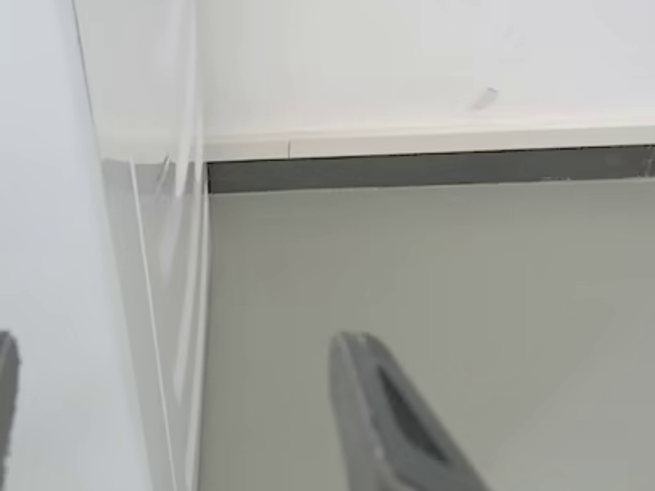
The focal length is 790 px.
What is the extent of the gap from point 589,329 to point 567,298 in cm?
4.4

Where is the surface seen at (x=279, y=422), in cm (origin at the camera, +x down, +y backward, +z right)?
(15.4, -68.9, -4.2)

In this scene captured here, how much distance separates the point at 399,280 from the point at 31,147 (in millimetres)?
629

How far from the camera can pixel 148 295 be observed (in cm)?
34.7

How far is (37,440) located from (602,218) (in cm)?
74.5

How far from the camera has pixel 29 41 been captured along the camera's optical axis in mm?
223

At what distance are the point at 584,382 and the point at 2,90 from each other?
2.059 feet

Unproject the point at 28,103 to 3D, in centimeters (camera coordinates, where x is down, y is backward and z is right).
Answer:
(-4.4, -23.4, -9.1)

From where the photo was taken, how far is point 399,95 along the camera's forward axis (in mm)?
909

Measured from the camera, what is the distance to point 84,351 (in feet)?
0.983

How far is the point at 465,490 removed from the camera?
8.7 cm

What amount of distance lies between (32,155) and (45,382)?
108 mm

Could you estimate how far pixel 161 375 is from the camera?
0.382 meters

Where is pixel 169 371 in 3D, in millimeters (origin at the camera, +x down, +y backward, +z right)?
(70, -433, -88)

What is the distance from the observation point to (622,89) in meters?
0.922

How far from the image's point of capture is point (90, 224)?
26.3 centimetres

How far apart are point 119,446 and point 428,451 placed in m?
0.272

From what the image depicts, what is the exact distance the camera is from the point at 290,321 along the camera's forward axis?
0.793 metres
